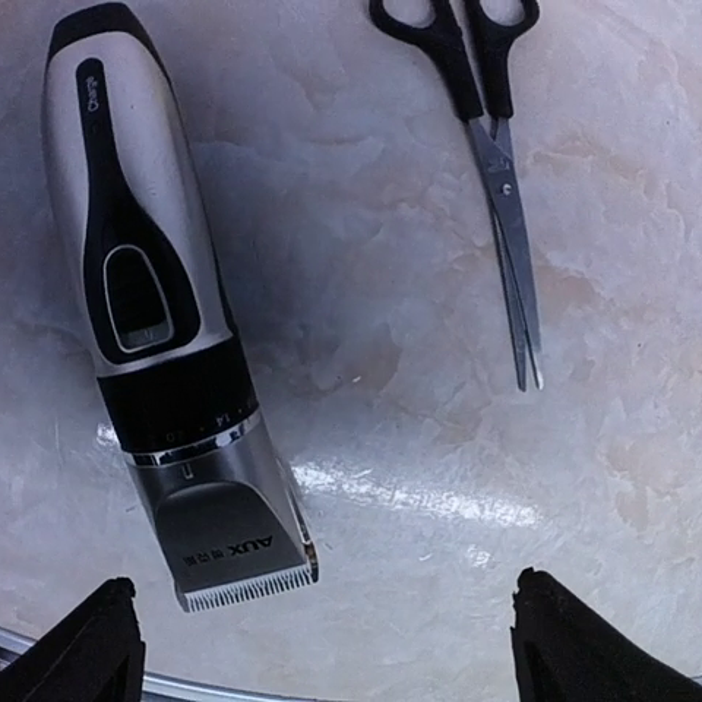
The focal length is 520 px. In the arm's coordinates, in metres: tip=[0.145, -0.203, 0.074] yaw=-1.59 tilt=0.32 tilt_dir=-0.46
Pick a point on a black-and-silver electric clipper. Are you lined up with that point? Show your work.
Black-and-silver electric clipper: at (217, 489)
Where the gripper would land: (300, 506)
Offset right in the image: about -0.022 m
Offset up in the image: about 0.013 m
Image right, in the arm's axes = (cos(yaw), sin(yaw)) = (cos(-1.59), sin(-1.59)) = (-0.019, -1.000)
Image up, in the arm's axes = (-sin(yaw), cos(yaw)) = (1.000, -0.019)
Move = offset right * image right + offset up * image up = -0.022 * (-0.019, -1.000) + 0.013 * (1.000, -0.019) = (0.013, 0.022) m
New position = tip + move = (0.145, -0.203) + (0.013, 0.022) = (0.158, -0.181) m
Distance to move = sqrt(0.013^2 + 0.022^2) = 0.026 m
Lined up (within 0.02 m)? 0.026 >= 0.02, so no
